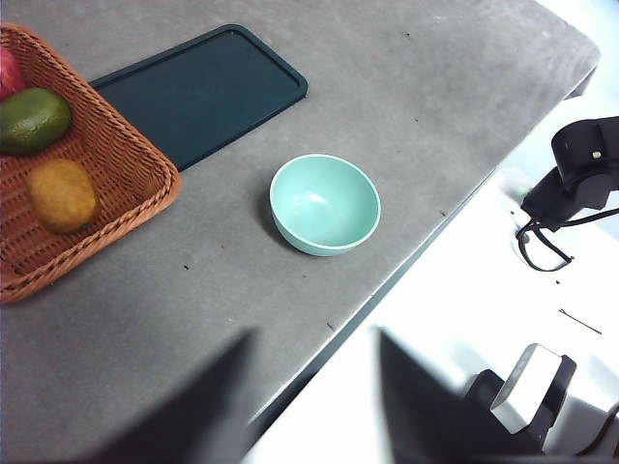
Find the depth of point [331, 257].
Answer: approx. 0.49 meters
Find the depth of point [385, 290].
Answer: approx. 0.48 meters
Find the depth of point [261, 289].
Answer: approx. 0.45 meters
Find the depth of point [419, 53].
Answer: approx. 0.72 meters
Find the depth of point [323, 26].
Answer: approx. 0.70 meters
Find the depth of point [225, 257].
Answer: approx. 0.46 meters
